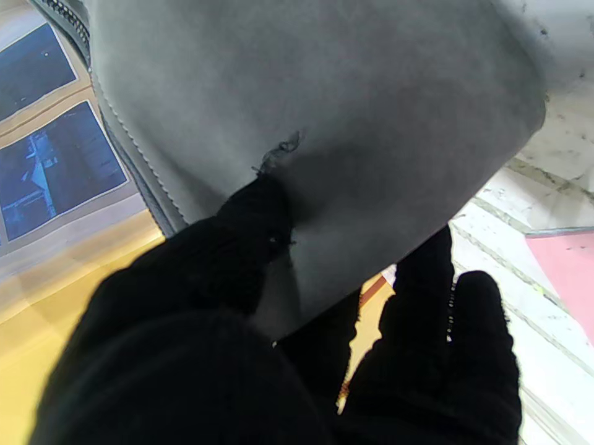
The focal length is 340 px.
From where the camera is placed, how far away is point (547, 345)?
9.86 inches

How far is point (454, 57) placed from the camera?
138 mm

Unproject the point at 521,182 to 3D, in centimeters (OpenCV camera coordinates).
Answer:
(11.9, -2.1, 18.7)

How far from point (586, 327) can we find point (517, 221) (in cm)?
7.1

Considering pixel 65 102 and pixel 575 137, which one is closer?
pixel 575 137

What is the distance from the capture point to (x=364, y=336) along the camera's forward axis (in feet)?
1.583

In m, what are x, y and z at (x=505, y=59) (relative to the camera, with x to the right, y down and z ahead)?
(0.085, -0.066, 0.143)

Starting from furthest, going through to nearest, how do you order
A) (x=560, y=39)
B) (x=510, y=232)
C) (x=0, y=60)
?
(x=0, y=60)
(x=510, y=232)
(x=560, y=39)

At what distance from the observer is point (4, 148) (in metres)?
0.601

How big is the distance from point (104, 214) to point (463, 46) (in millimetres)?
558

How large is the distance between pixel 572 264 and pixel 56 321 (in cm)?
57.9

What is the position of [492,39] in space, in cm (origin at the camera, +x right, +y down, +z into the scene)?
(7.9, -7.4, 14.2)

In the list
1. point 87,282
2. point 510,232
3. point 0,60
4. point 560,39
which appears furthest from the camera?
point 0,60

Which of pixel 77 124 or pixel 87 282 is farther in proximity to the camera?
pixel 77 124

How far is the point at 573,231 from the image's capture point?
0.176m

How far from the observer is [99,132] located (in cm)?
61.0

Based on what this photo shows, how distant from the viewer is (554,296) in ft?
0.706

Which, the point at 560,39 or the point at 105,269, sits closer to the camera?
the point at 560,39

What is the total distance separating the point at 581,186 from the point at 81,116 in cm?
74.1

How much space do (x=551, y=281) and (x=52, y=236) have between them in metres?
0.630

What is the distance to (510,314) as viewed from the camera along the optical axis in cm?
26.9

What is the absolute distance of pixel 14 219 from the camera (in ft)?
1.760

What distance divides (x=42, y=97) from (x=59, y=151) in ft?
0.504
